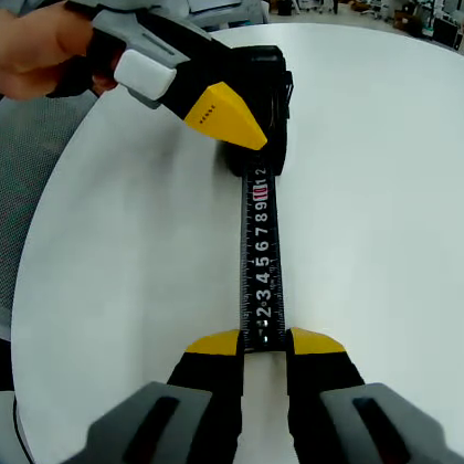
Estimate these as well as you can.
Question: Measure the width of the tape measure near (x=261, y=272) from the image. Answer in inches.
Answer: 0.9

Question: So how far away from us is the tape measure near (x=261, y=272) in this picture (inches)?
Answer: 4.9

